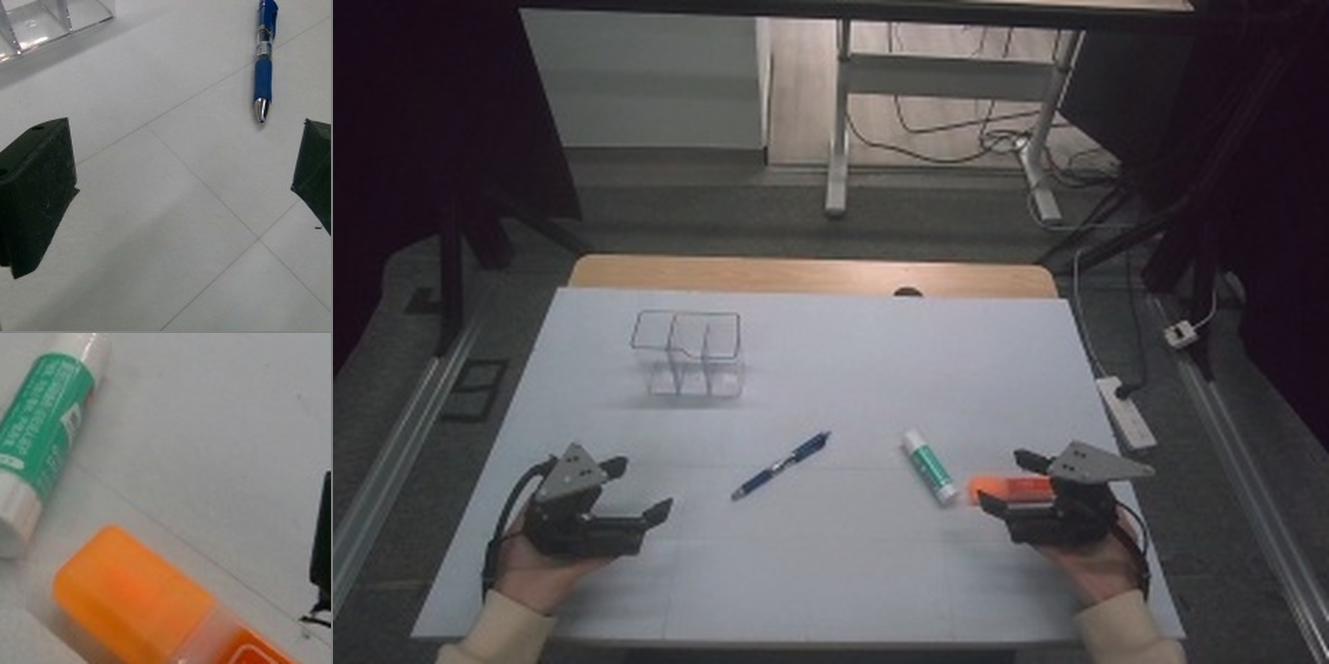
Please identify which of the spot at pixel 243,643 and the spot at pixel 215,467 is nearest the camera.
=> The spot at pixel 243,643.
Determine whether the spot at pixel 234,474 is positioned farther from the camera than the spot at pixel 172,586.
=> Yes.
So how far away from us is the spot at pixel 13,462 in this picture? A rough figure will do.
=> About 147 millimetres.
